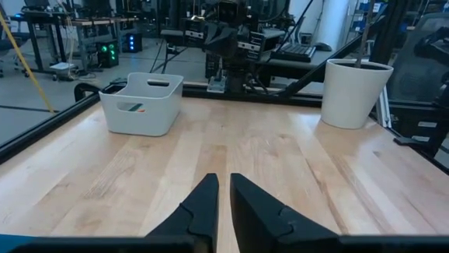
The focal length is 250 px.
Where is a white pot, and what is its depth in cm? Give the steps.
Pixel: (354, 85)
Opposite edges: (350, 128), (359, 68)
Span in the image = √((359 - 350)² + (128 - 68)²) = 61 px
True span ≈ 14.0 cm
Depth = focal length × true span / span in the image = 250 × 14.0 / 61 = 57.4 cm
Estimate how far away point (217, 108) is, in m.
0.680
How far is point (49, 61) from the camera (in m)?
4.395
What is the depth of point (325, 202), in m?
0.353
